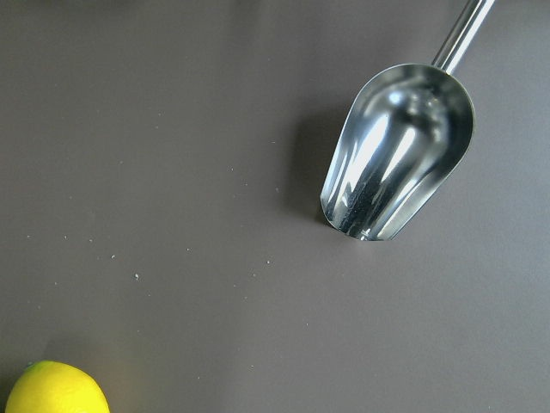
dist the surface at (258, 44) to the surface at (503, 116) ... 233 mm
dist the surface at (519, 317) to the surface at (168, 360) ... 302 mm
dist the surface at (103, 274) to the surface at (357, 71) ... 290 mm
